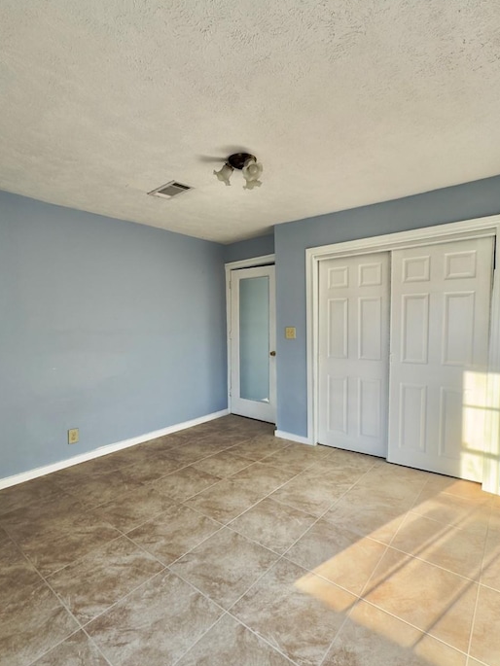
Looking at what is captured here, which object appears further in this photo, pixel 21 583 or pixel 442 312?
pixel 442 312

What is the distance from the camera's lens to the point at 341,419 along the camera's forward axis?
348 centimetres

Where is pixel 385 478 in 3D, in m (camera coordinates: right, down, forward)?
(1.20, 1.29, 2.81)

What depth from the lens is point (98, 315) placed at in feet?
11.6

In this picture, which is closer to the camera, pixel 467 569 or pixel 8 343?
pixel 467 569

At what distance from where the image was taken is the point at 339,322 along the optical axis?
11.4ft

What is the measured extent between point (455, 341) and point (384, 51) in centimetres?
221

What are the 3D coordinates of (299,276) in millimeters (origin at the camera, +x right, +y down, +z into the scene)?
(553, -613, 3648)

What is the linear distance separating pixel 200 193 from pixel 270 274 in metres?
1.72

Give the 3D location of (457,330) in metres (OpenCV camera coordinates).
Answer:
(1.78, -0.02, 2.75)

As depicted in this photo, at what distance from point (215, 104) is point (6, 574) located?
2.80 metres

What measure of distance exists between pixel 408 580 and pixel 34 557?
7.11 feet

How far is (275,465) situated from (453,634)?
1.87 m

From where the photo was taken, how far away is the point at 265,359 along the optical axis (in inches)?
181

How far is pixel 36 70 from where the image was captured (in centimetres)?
152

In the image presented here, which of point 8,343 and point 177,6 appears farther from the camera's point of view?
point 8,343

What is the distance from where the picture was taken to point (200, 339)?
4.60 m

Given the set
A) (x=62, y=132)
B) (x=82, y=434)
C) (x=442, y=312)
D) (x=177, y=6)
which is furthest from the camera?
(x=82, y=434)

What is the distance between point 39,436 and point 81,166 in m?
2.37

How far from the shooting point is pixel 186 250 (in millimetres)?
4364

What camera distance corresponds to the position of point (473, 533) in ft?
6.77

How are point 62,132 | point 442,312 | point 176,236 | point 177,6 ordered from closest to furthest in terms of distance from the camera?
point 177,6
point 62,132
point 442,312
point 176,236

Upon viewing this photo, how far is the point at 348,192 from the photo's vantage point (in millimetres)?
2894
